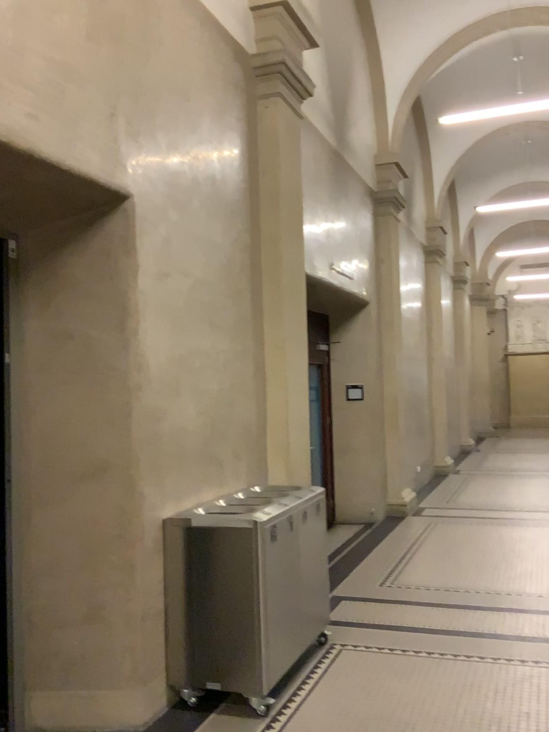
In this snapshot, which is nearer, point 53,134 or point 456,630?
point 53,134

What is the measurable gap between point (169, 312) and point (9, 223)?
974 mm

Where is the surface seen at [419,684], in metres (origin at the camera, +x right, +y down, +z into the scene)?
(0.79, 1.75, 4.02)

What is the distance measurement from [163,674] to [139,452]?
1.18 metres

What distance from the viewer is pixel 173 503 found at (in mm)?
4188

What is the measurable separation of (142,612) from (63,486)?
0.78m

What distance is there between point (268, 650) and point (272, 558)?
47 centimetres

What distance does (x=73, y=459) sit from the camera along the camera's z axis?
3.80 m

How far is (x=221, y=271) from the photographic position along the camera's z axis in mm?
4886

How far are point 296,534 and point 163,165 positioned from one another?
2.32 meters

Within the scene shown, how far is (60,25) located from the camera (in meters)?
3.29

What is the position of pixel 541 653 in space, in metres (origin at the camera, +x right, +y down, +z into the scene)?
(1.60, 1.72, 4.36)

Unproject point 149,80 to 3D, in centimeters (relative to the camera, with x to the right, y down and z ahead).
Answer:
(-70, -160, 405)

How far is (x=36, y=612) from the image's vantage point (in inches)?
149

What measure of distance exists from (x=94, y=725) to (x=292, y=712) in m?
1.00

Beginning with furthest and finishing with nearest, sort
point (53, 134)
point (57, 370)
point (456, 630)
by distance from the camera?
point (456, 630) > point (57, 370) > point (53, 134)

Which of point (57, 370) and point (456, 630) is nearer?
point (57, 370)

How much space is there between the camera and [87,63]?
3.48m

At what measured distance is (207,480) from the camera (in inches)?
181

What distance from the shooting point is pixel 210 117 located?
15.8 ft

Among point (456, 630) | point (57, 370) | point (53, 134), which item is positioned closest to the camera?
point (53, 134)

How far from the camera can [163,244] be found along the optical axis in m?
4.14
